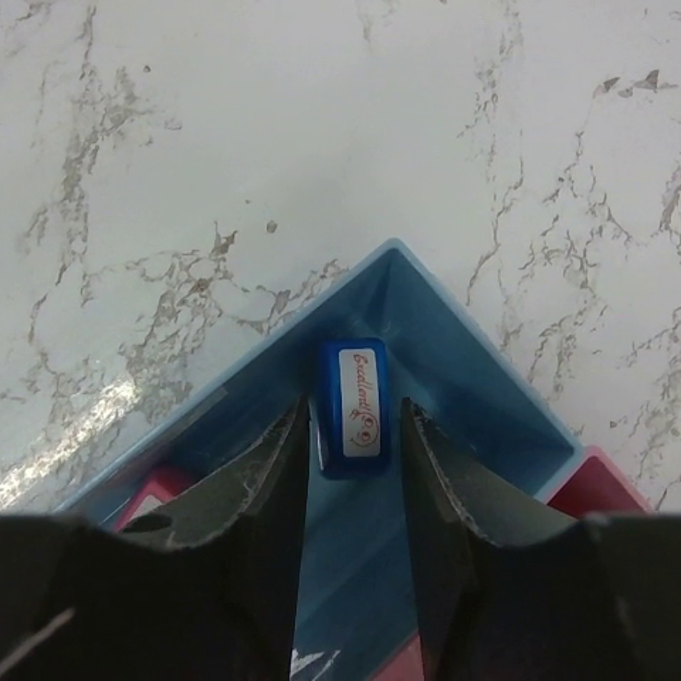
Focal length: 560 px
Are my finger tips less than 6 in off from the light blue tray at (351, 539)? True or false? True.
How far should I advance the hand so its fingertips are level with the small blue rectangular eraser? Use a full sentence. Moving straight along its axis, the tool tip reaches the level of the small blue rectangular eraser after 0.3 in.
